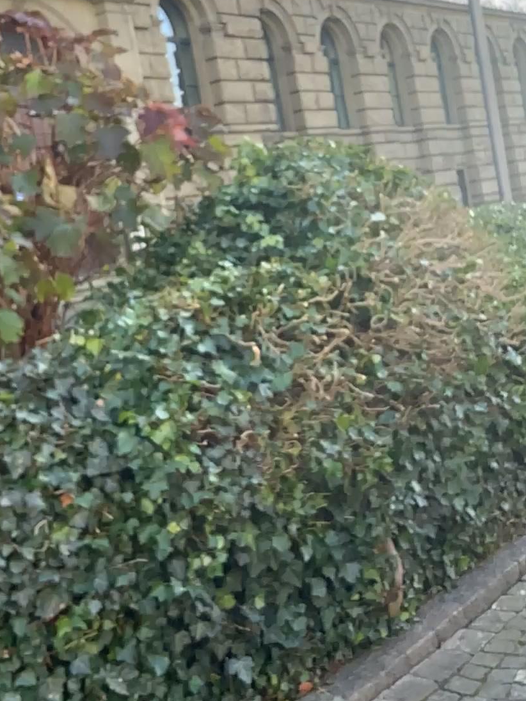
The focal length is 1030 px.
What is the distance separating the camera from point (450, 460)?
168 inches

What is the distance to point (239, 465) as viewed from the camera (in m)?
3.36

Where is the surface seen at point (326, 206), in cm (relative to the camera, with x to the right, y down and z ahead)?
(27, -62, 439)

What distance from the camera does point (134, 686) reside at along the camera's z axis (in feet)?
9.70

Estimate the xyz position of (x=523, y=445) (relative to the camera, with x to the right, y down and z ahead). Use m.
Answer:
(1.23, 0.45, 4.90)

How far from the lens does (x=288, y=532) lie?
352 cm

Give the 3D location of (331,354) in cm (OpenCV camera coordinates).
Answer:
(26, 2, 390)

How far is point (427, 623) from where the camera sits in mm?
3970

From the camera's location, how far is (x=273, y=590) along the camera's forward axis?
3496mm

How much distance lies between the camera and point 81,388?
3.15 metres

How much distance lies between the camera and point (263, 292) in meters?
3.70

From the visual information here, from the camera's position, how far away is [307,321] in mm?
3764

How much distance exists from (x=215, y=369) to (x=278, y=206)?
128 centimetres
